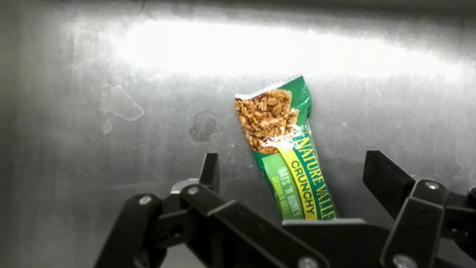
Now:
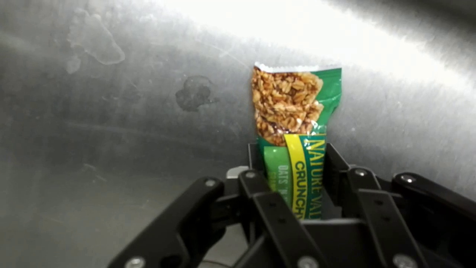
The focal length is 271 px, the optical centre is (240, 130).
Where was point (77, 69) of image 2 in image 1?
[110, 129]
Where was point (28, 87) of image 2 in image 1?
[77, 152]
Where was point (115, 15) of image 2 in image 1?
[131, 81]
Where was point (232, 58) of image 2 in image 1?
[227, 90]
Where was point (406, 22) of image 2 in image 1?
[360, 26]
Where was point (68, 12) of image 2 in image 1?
[98, 89]
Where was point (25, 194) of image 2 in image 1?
[85, 242]
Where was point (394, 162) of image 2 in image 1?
[390, 144]
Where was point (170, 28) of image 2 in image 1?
[174, 80]
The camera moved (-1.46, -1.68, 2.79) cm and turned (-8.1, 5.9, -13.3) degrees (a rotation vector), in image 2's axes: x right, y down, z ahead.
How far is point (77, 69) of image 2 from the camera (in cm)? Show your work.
Same point in image 1: (110, 129)
Lens distortion: small
Corrected for the turn = (110, 129) rotated by (8.1, -5.9, 13.3) degrees = (80, 54)
Shift in y = 54 - 69 = -15 px
Pixels from centre = 54 - 130 = -76 px
Depth = (focal length * move down - pixels from centre * move ahead) / shift = (271 * (-1.68) - (-76) * 2.79) / (-15) = (-455.28 - (-212.04)) / (-15) = -243.24 / (-15) = 16.2 cm
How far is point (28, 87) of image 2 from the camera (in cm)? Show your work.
Same point in image 1: (77, 152)
Lens distortion: small
Corrected for the turn = (77, 152) rotated by (8.1, -5.9, 13.3) degrees = (39, 69)
Shift in y = 69 - 87 = -18 px
Pixels from centre = 69 - 130 = -61 px
Depth = (focal length * move down - pixels from centre * move ahead) / shift = (271 * (-1.68) - (-61) * 2.79) / (-18) = (-455.28 - (-170.19)) / (-18) = -285.09 / (-18) = 15.8 cm
